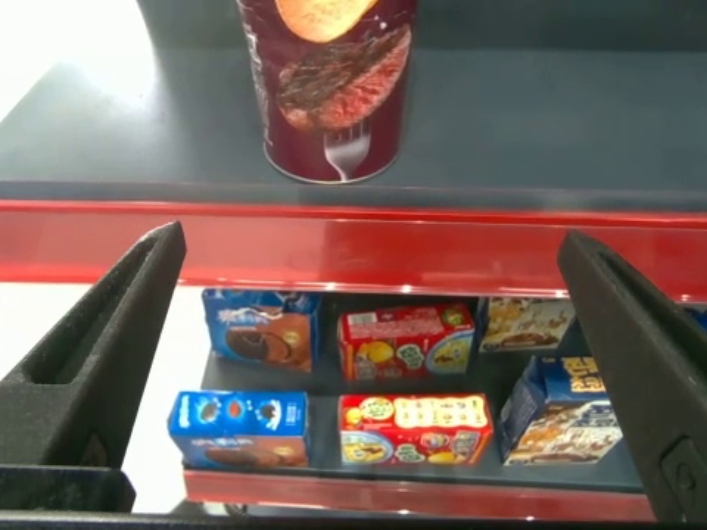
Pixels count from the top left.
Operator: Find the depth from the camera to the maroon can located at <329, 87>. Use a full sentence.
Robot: Seen from the camera, the maroon can located at <329, 87> lies at a depth of 6.5 inches.
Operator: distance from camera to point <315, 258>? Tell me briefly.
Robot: Point <315, 258> appears at a camera distance of 7.8 inches.
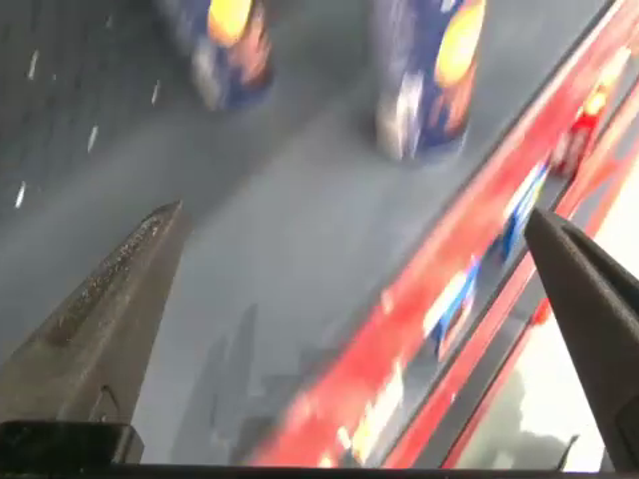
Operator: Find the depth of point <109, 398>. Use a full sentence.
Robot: Seen from the camera, point <109, 398> lies at a depth of 3.2 inches.
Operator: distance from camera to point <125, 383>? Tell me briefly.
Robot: Point <125, 383> appears at a camera distance of 3.5 inches.
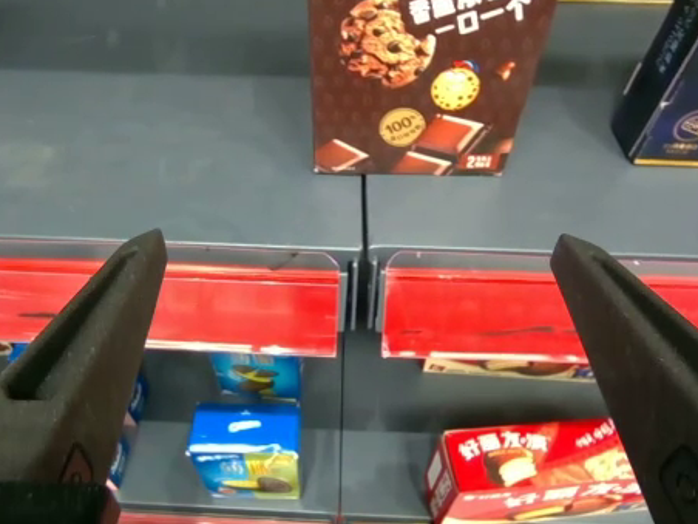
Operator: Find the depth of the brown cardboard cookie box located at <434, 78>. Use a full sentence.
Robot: Seen from the camera, the brown cardboard cookie box located at <434, 78> lies at a depth of 8.5 inches.
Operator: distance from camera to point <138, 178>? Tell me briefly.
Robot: Point <138, 178> appears at a camera distance of 9.6 inches.
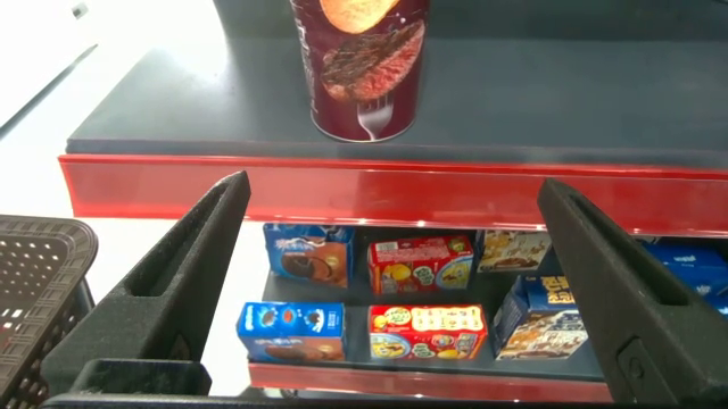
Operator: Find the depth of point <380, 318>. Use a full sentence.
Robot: Seen from the camera, point <380, 318> lies at a depth of 17.0 inches.
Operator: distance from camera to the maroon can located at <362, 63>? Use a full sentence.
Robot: The maroon can located at <362, 63> appears at a camera distance of 6.4 inches.
